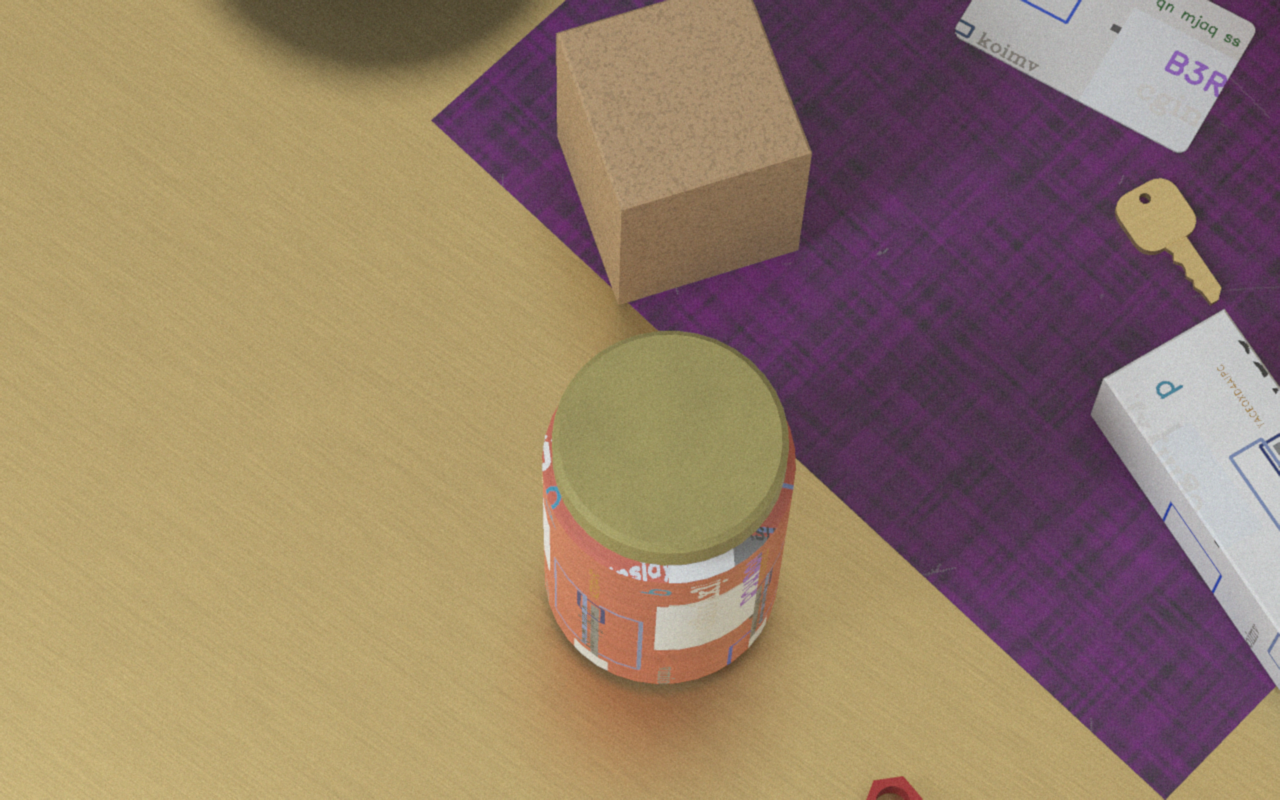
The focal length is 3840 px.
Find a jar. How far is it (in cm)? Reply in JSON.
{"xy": [666, 506], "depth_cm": 107.3}
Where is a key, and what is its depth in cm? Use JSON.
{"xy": [1166, 231], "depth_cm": 123.8}
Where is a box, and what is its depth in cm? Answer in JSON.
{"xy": [681, 142], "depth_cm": 116.5}
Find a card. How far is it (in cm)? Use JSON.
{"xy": [1119, 55], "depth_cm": 126.3}
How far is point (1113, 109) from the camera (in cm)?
125.6
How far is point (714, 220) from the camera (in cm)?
119.0
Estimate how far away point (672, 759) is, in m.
1.177
